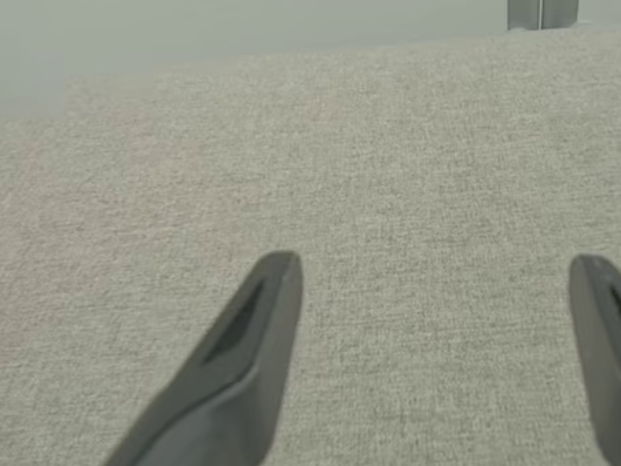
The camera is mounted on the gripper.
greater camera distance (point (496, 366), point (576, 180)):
Point (576, 180).
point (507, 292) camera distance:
200 mm.
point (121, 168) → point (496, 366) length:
191 mm.
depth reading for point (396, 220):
237 mm.
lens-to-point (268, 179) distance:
273 mm.
